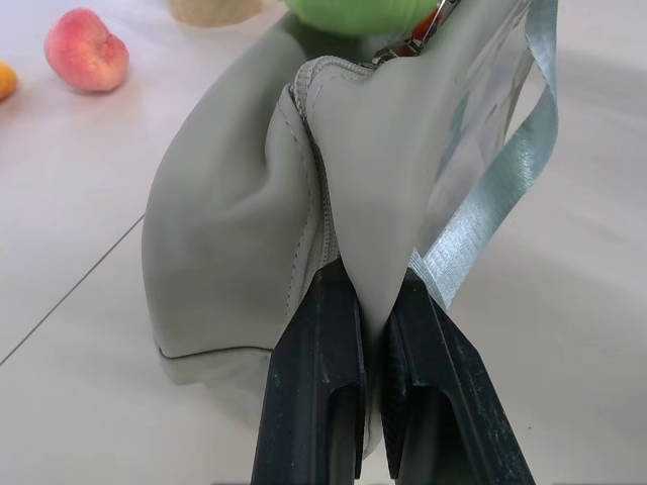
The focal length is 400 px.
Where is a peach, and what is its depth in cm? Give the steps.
Position in the image: (85, 62)
Opposite edges: (61, 79), (110, 32)
Apparent size = sqrt((110 - 61)^2 + (79 - 32)^2) = 68 px
Physical size ≈ 5.6 cm
Depth = focal length * physical size / apparent size = 400 * 5.6 / 68 = 32.9 cm
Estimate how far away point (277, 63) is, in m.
0.108
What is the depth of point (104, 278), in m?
0.239
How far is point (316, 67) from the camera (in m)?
0.096
